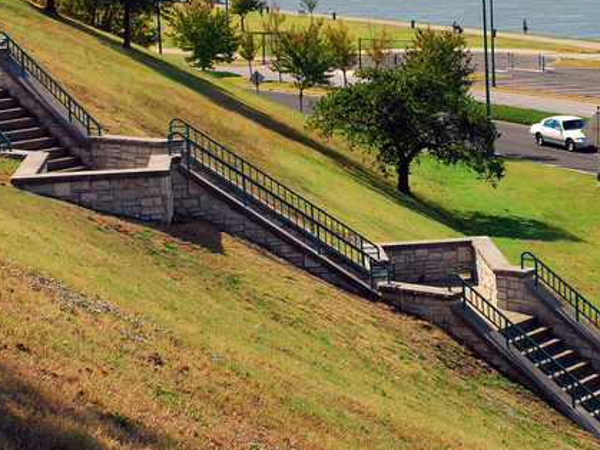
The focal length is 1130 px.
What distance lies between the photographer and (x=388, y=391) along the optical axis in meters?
15.5

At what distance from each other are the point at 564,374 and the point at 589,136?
2429cm

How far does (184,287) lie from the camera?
1748 centimetres

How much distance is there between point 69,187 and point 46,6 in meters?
28.1

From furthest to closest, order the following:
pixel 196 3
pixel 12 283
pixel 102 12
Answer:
pixel 196 3 > pixel 102 12 > pixel 12 283

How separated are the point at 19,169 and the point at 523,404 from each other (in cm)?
1023

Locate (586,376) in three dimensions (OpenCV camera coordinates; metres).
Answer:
(4.92, 2.62, 19.04)

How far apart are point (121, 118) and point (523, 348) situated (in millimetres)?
13099

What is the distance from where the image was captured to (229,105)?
37285mm

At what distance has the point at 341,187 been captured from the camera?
3111 centimetres

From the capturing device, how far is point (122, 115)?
28.4 meters

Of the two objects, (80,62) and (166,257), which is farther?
(80,62)

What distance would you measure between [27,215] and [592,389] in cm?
965

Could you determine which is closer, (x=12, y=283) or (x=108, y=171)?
(x=12, y=283)

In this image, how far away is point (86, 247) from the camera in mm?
17839

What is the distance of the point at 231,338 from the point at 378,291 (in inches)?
220

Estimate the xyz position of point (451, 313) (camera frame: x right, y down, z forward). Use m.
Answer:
(2.62, 1.53, 19.41)

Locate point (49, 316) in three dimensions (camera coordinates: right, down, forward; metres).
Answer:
(-2.81, 1.03, 13.38)

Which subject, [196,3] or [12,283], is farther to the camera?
[196,3]

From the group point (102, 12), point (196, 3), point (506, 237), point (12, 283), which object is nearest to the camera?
point (12, 283)

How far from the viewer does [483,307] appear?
64.8 ft

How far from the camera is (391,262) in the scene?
835 inches

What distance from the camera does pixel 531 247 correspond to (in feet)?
97.8
